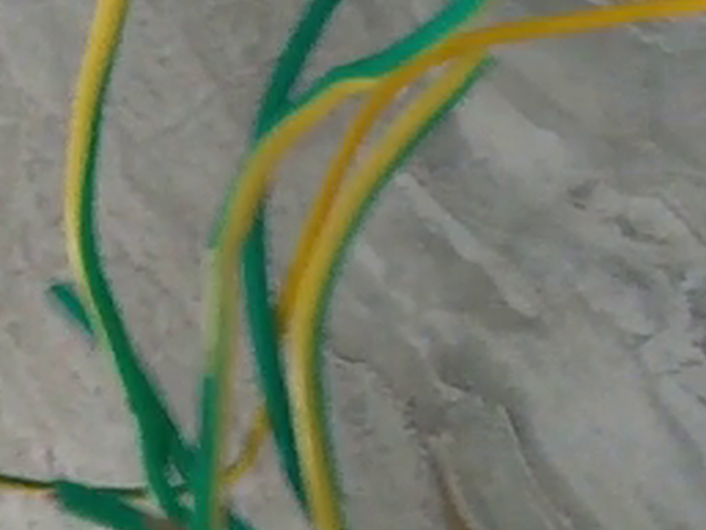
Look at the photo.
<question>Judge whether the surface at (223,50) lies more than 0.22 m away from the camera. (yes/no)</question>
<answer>no</answer>
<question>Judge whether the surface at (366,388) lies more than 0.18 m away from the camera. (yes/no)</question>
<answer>no</answer>
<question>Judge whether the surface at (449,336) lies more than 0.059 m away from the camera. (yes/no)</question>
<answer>yes</answer>
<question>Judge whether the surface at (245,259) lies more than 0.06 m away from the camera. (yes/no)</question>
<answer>yes</answer>
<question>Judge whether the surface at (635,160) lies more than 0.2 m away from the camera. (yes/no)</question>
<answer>no</answer>
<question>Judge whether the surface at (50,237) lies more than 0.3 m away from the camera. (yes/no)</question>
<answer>no</answer>
